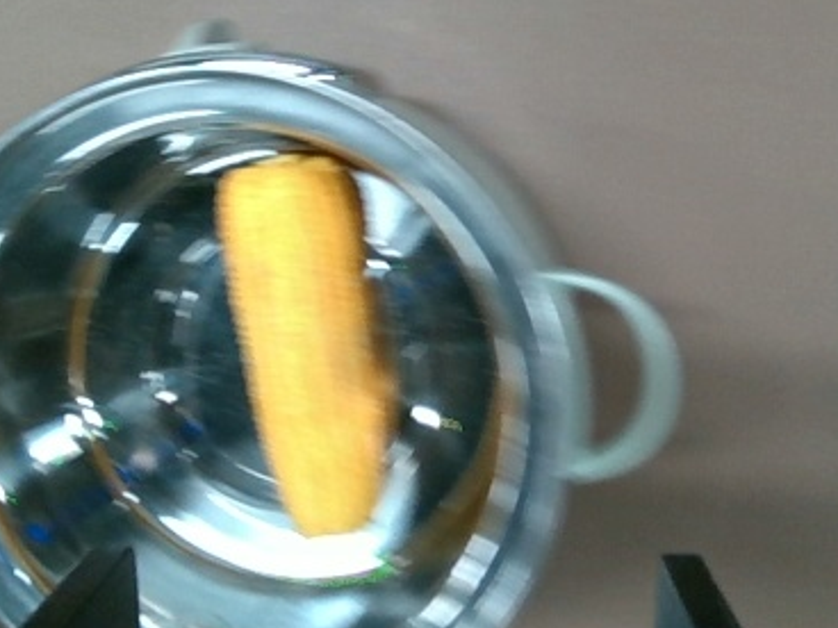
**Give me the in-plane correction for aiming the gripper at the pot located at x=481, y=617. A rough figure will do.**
18 mm right / 71 mm down

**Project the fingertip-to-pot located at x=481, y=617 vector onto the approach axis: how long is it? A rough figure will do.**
111 mm

